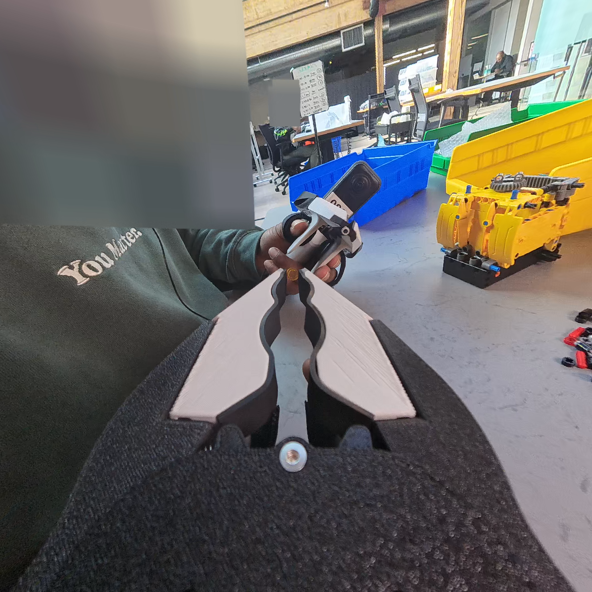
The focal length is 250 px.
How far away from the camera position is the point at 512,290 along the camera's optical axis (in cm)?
27.7

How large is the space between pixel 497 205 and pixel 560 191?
67 millimetres

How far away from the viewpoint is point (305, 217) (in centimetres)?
25.5

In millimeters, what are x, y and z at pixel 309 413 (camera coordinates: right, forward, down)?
(11, 208, 98)

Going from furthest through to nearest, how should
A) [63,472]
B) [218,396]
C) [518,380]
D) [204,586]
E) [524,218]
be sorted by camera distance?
[524,218] > [518,380] > [63,472] > [218,396] > [204,586]

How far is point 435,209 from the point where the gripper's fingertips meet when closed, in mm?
485

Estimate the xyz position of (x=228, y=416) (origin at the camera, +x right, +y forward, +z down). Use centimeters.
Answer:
(-1.7, 6.3, 3.1)

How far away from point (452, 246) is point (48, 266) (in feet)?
1.298

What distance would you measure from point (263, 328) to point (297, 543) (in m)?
0.060

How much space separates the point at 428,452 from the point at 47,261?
24.8cm

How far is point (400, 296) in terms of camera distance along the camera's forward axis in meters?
0.313

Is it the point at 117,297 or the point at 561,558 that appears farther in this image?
the point at 117,297

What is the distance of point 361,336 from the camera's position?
88mm

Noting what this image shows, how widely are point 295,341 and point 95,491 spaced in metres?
0.244

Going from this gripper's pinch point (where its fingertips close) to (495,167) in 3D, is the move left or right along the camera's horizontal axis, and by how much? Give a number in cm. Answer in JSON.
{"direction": "right", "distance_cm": 36.2}

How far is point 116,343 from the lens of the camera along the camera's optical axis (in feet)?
0.644

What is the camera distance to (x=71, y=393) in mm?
164

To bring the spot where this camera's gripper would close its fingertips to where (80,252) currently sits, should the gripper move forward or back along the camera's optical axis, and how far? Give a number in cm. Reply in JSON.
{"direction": "forward", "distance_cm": 4.8}

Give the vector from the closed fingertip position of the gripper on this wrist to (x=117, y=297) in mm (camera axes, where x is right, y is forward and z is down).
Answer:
(-151, 58, 16)

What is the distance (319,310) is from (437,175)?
2.541 ft

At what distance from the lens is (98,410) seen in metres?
0.174

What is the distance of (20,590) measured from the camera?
0.128 ft

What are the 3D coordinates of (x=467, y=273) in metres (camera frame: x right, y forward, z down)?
(0.206, 0.298, -0.027)

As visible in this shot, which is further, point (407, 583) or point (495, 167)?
point (495, 167)

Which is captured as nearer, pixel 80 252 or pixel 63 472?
pixel 63 472

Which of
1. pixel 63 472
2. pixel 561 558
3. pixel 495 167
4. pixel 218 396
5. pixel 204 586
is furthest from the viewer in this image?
pixel 495 167

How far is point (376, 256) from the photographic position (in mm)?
408
